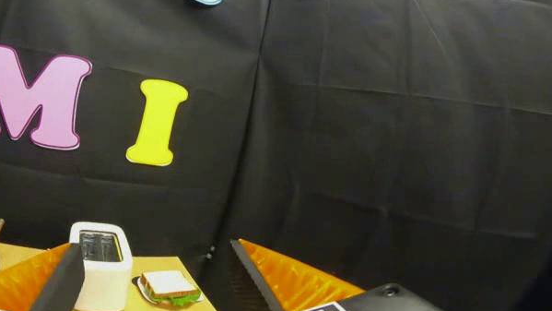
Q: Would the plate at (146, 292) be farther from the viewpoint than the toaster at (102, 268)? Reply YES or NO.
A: YES.
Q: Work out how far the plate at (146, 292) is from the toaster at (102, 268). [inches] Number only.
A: 7.9
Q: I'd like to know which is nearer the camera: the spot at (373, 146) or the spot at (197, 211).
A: spot at (373, 146)
